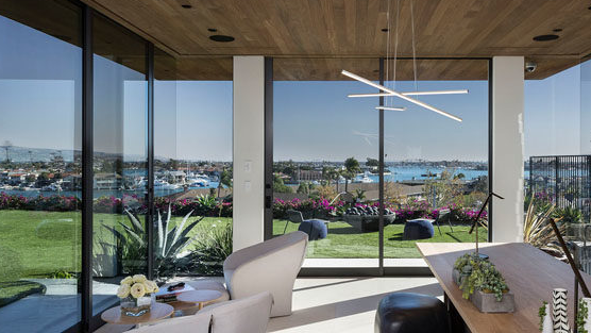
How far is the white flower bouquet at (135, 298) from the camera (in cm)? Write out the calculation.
Edge pixels: (137, 274), (137, 317)
Actual size ≈ 27.0 cm
Apparent size = 317 - 274 = 43 px
Focal length ≈ 590 px
Distance = focal length × actual size / apparent size = 590 × 27.0 / 43 = 370.5 cm
